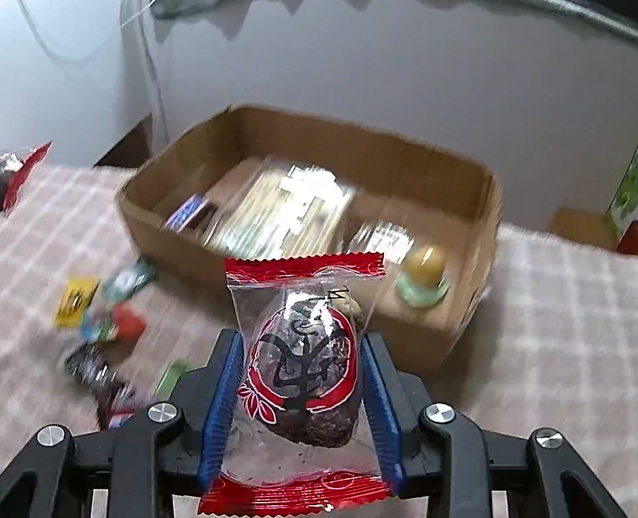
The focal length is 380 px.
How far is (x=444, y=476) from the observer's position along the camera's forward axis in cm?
5.9

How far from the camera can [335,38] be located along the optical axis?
0.60 m

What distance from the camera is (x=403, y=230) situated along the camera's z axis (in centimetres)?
30.7

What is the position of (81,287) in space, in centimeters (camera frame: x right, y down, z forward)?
(-19.2, 2.5, 26.2)

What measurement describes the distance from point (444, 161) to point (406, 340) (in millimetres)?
169

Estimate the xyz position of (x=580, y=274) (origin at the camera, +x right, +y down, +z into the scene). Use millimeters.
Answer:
(236, 16, 280)

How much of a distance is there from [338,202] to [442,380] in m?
0.15

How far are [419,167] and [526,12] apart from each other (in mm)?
475

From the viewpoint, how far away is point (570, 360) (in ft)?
0.74

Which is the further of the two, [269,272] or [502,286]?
[502,286]

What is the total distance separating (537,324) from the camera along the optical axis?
24.9cm

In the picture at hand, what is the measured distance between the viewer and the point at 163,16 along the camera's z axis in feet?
1.96

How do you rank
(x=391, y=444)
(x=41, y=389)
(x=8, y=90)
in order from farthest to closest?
(x=8, y=90)
(x=41, y=389)
(x=391, y=444)

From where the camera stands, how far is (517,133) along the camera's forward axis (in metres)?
0.65

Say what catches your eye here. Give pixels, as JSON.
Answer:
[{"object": "clear flat pack", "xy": [294, 213]}, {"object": "open cardboard box", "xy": [452, 323]}]

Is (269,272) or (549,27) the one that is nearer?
(269,272)

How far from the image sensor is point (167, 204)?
30.7 centimetres

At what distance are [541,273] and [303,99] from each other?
576 mm
